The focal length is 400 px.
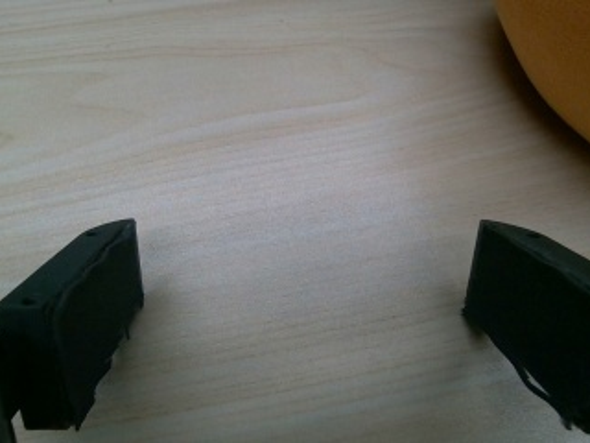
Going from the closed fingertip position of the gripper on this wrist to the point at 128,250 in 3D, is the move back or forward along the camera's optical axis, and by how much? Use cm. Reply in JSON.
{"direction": "back", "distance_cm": 3.2}

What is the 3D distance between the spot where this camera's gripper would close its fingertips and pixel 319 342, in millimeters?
27

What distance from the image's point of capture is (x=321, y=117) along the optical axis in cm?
13.1

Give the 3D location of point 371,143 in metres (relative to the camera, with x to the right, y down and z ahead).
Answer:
(0.024, -0.024, 0.127)

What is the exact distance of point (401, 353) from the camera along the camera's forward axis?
0.320 feet

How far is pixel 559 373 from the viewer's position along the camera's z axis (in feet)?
0.230

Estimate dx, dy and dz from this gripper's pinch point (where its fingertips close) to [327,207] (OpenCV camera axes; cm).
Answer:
(0.7, -1.1, 0.1)

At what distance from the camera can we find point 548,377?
7.2 cm

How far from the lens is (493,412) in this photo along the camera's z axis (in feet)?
0.303

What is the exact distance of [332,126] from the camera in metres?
0.129

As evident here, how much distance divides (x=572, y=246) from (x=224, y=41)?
130 mm

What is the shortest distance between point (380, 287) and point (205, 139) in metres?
0.069

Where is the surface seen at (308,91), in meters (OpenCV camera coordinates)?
(0.004, -0.044, 0.136)

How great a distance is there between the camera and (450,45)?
150 mm

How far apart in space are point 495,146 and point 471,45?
0.154 ft

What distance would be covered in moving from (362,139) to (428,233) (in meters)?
0.036

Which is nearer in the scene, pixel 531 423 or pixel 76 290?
pixel 76 290

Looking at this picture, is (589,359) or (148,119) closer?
(589,359)

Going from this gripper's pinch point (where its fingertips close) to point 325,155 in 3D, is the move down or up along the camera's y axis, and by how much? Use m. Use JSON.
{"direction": "up", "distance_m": 0.028}

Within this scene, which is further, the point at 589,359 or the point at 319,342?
the point at 319,342

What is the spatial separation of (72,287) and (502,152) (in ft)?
0.404

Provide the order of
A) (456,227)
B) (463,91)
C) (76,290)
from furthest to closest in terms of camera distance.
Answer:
(463,91), (456,227), (76,290)

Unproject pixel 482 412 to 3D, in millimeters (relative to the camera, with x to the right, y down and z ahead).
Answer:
(42, 43, 92)

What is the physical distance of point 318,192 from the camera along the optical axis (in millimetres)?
118

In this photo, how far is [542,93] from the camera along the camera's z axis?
4.92 inches

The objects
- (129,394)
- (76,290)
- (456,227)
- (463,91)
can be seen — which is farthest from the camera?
(463,91)

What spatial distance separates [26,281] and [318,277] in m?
0.066
